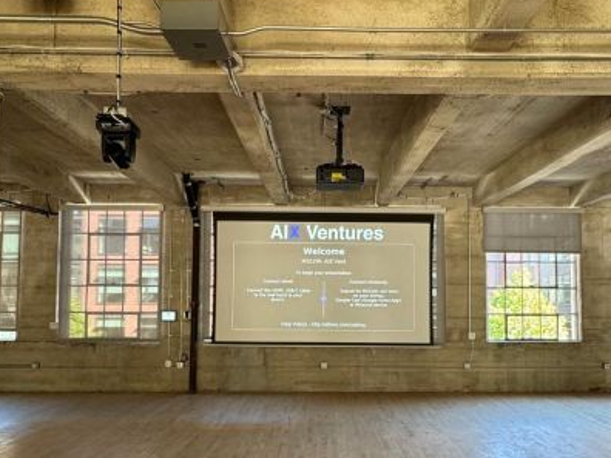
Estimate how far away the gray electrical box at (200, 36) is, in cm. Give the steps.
Edge pixels: (161, 30), (226, 30)
True size ≈ 29.1 cm
Size in the image = 226 - 161 = 65 px
Focal length ≈ 500 px
Distance from the camera = focal length * true size / size in the image = 500 * 29.1 / 65 = 223.8 cm
